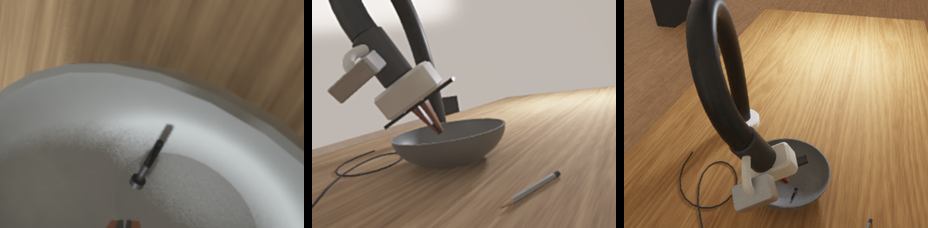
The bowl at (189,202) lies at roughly 18.0 cm from the camera.
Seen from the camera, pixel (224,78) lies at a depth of 15.1 cm.
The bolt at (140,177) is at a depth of 17.9 cm.
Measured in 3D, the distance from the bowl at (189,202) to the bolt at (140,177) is 2.6 cm.
